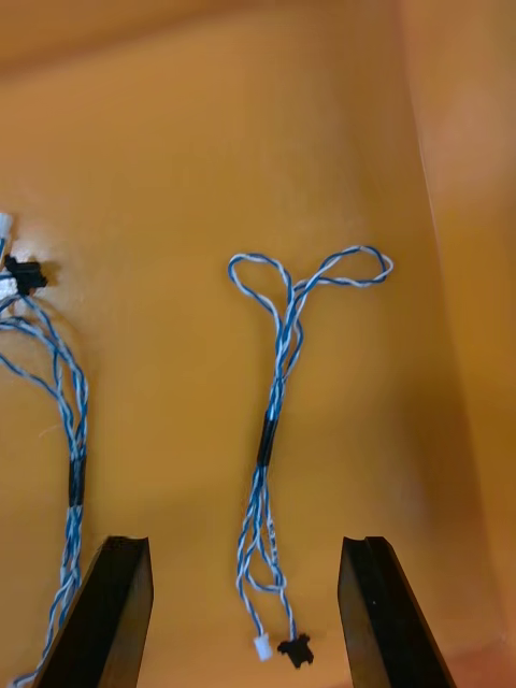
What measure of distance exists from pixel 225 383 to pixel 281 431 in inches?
1.12

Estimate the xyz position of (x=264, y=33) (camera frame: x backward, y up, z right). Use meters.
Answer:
(-0.137, 0.101, 0.005)

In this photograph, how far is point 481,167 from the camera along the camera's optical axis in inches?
5.55

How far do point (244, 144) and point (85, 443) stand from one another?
0.120 meters

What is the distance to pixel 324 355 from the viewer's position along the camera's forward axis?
0.511ft

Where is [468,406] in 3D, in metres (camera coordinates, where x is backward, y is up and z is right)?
(-0.162, -0.024, 0.084)

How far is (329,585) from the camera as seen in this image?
174 mm

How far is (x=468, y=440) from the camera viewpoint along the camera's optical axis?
165mm

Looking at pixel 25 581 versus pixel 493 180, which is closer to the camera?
pixel 493 180

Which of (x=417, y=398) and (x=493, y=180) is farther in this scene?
(x=417, y=398)

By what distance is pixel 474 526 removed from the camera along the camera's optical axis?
17.2 cm

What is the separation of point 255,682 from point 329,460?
106mm

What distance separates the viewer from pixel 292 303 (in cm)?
14.5

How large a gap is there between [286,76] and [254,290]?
0.235 feet

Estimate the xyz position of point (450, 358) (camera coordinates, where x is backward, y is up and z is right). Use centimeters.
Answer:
(-15.9, -0.6, 7.6)

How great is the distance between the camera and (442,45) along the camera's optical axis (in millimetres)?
138

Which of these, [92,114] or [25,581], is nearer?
[92,114]

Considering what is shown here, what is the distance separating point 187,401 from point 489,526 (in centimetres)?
13.3

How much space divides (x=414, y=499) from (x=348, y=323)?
0.253 ft

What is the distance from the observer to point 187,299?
150 mm

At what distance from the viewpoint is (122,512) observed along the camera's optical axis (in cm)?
16.3
